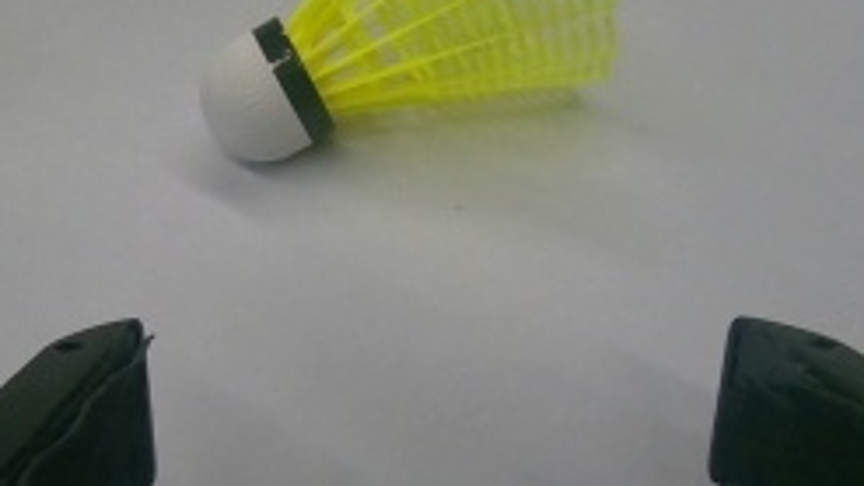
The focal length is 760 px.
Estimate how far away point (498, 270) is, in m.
0.148
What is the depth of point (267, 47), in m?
0.154
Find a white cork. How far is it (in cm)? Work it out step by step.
Location: (257, 103)
Edges: (217, 53), (273, 158)
Apparent span = sqrt((273 - 217)^2 + (158 - 53)^2) = 119 px
Actual span ≈ 2.4 cm
Depth = focal length * actual span / apparent span = 760 * 2.4 / 119 = 15.3 cm
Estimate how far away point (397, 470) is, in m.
0.125
